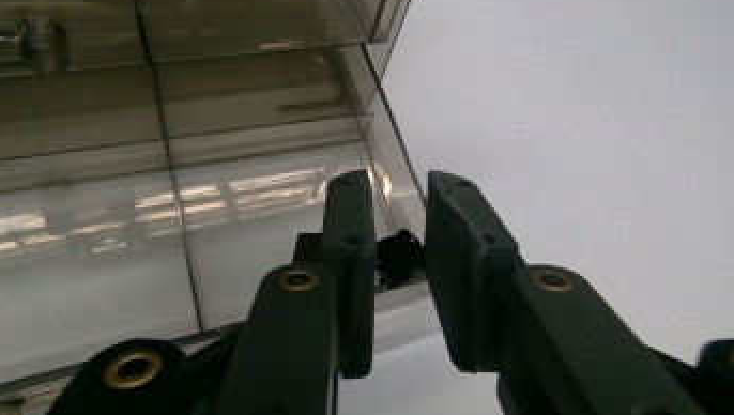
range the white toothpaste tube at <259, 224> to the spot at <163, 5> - No white toothpaste tube in view
drawer pixel - <73, 262>
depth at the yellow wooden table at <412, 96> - No yellow wooden table in view
